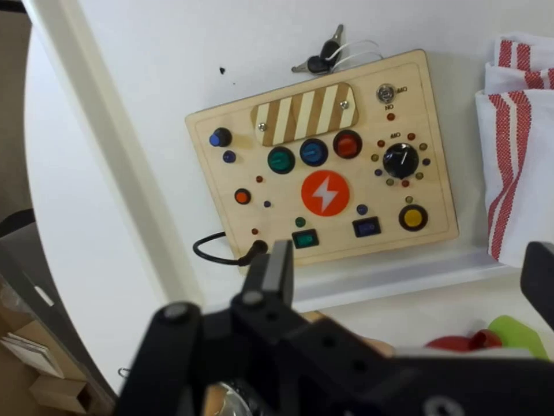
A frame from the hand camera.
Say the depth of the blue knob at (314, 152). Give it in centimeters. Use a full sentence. The range from the camera to the blue knob at (314, 152) is 32.7 cm.
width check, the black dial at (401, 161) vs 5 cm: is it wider no
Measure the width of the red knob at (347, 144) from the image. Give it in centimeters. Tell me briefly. The red knob at (347, 144) has a width of 2.2 cm.
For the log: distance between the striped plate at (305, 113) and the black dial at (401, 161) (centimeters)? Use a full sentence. The striped plate at (305, 113) and the black dial at (401, 161) sit about 8.1 cm from each other.
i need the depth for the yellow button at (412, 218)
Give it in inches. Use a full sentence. The camera is separated from the yellow button at (412, 218) by 13.3 in.
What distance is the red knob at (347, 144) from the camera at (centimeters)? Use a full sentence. The camera is separated from the red knob at (347, 144) by 32.0 cm.
